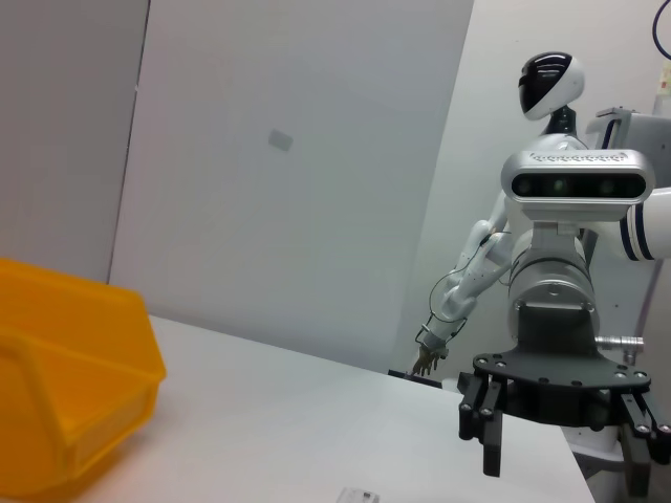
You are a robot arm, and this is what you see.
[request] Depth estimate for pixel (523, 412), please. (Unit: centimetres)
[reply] That's 36.9cm.
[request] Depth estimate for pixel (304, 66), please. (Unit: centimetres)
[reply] That's 81.6cm.
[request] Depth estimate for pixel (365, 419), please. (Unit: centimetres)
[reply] That's 66.1cm.
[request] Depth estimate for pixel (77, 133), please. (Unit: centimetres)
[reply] That's 73.2cm.
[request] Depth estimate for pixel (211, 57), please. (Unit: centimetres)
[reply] That's 82.7cm.
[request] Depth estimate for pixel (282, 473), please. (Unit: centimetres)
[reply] That's 52.5cm.
